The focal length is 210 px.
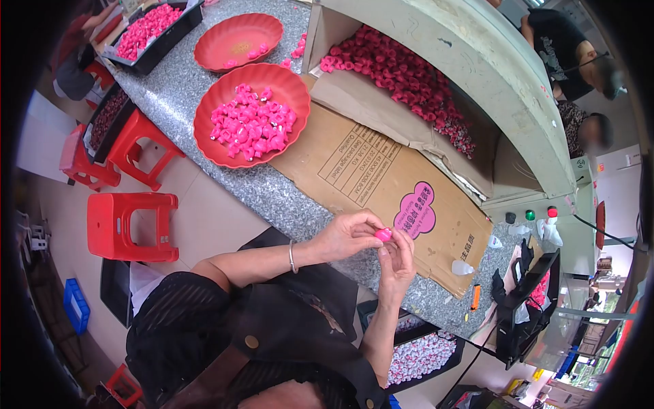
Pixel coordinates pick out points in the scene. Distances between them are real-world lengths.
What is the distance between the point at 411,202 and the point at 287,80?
384mm

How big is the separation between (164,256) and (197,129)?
0.96 meters

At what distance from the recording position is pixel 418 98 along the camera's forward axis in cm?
44.9

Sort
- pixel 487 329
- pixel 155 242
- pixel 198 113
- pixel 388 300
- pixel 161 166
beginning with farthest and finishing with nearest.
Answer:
1. pixel 161 166
2. pixel 155 242
3. pixel 487 329
4. pixel 198 113
5. pixel 388 300

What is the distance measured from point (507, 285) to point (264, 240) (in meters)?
0.81

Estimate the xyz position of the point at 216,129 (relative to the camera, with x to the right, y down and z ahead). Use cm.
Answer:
(-25.2, -15.4, 37.0)

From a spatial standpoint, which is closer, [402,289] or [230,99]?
[402,289]

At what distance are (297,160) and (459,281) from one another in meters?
0.49

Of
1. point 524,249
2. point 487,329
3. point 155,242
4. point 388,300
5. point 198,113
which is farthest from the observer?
point 155,242

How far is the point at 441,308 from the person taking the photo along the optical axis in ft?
1.45

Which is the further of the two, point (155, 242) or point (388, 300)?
point (155, 242)

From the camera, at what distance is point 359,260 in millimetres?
418

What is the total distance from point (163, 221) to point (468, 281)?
1.35m

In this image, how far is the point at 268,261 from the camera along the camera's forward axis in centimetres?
32.5

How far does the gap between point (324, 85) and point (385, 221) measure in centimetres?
33.0

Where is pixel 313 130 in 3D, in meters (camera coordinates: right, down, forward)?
(-0.049, -0.151, 0.421)

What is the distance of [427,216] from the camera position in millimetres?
446

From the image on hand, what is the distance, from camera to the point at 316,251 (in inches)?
13.00

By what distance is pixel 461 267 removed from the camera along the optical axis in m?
0.41

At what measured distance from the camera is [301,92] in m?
0.39

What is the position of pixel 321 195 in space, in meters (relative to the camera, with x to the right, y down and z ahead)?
(-0.029, -0.015, 0.411)

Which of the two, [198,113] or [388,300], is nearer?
[388,300]

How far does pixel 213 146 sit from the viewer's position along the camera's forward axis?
0.37 m
